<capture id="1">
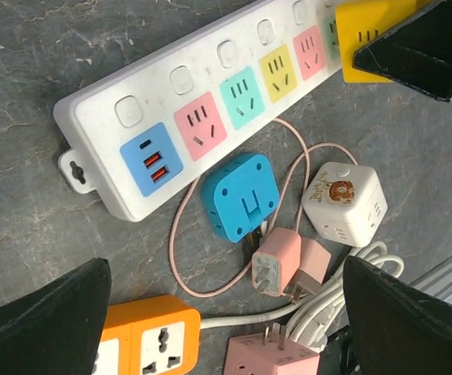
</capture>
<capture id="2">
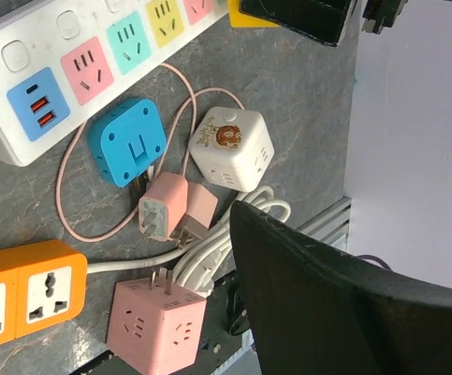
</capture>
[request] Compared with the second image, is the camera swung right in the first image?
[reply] No
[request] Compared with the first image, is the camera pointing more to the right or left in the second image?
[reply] Right
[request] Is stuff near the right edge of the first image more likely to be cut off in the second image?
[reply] No
